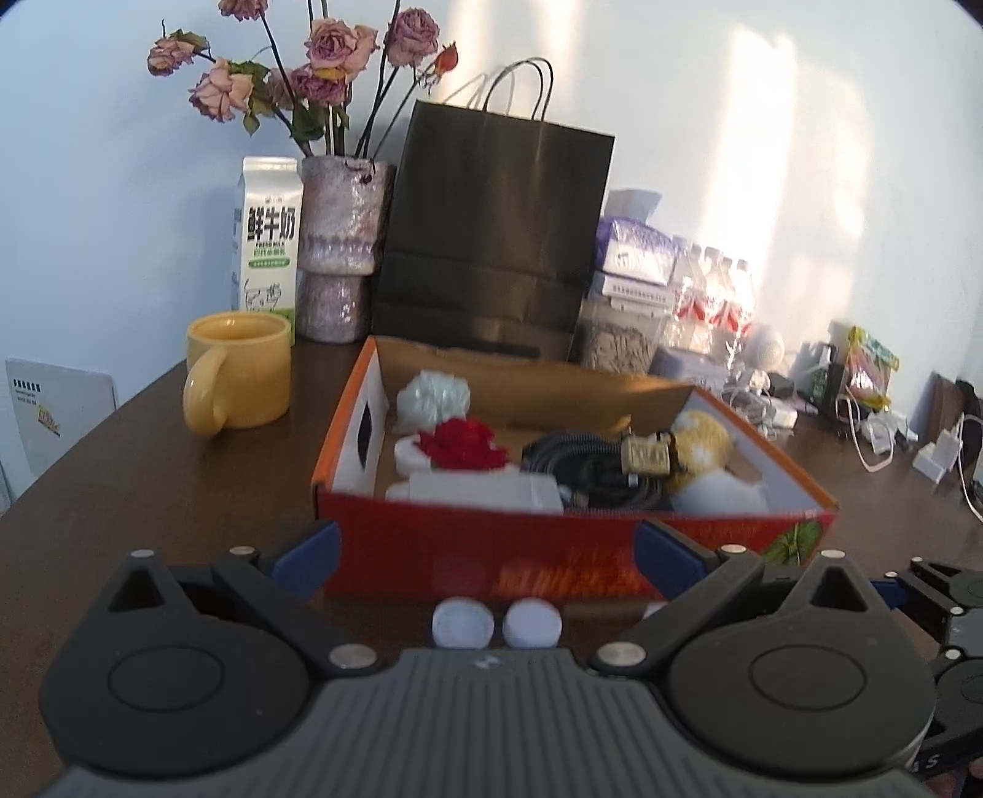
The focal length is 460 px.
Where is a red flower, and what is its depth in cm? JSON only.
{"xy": [459, 444], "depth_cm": 28.7}
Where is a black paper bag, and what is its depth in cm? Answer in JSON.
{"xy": [496, 201], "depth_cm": 51.7}
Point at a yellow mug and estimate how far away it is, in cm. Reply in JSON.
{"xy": [237, 386], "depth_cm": 32.3}
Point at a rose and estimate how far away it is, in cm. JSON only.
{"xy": [411, 40], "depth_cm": 35.8}
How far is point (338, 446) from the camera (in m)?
0.224
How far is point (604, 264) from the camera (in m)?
0.522
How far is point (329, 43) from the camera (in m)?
0.330
